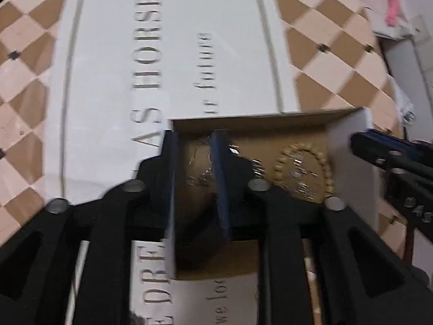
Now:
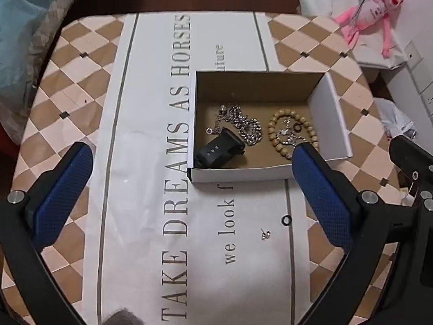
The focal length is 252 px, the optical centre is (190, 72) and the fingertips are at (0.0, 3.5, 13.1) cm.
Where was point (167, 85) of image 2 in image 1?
[128, 105]
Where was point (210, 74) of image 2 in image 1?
[194, 120]
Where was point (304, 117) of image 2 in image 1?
[321, 150]
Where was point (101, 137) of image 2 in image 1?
[49, 189]
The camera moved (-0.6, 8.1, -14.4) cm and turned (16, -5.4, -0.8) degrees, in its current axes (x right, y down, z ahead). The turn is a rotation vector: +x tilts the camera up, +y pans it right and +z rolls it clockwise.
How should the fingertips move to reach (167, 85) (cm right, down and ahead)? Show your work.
Same point in image 1: (128, 105)
Lens distortion: small
Corrected for the turn = (128, 105) rotated by (-16, 5.4, 0.8) degrees = (148, 179)
Disparity in y = 179 - 85 = 94 px
Pixels from centre = 179 - 72 = 107 px
Depth = (focal length * move down - pixels from centre * move ahead) / disparity = (252 * 8.1 - 107 * (-14.4)) / 94 = (2041.2 - (-1540.8)) / 94 = 3582 / 94 = 38.1 cm
Right of the camera = (x - centre x) * depth / focal length = (167 - 190) * 38.1 / 252 = -3.5 cm
Down from the camera = (y - centre y) * depth / focal length = (85 - 72) * 38.1 / 252 = 2.0 cm
Offset = (right, down, depth) - fingertips = (-3.5, 2.0, 38.1) - (0.0, 3.5, 13.1) = (-3.5, -1.5, 25.0) cm
Between the fingers? no
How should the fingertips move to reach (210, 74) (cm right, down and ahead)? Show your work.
Same point in image 1: (194, 120)
Lens distortion: small
Corrected for the turn = (194, 120) rotated by (-16, 5.4, 0.8) degrees = (218, 200)
Disparity in y = 200 - 74 = 126 px
Pixels from centre = 200 - 72 = 128 px
Depth = (focal length * move down - pixels from centre * move ahead) / disparity = (252 * 8.1 - 128 * (-14.4)) / 126 = (2041.2 - (-1843.2)) / 126 = 3884.4 / 126 = 30.8 cm
Right of the camera = (x - centre x) * depth / focal length = (210 - 190) * 30.8 / 252 = 2.4 cm
Down from the camera = (y - centre y) * depth / focal length = (74 - 72) * 30.8 / 252 = 0.2 cm
Offset = (right, down, depth) - fingertips = (2.4, 0.2, 30.8) - (0.0, 3.5, 13.1) = (2.4, -3.3, 17.7) cm
Between the fingers? no
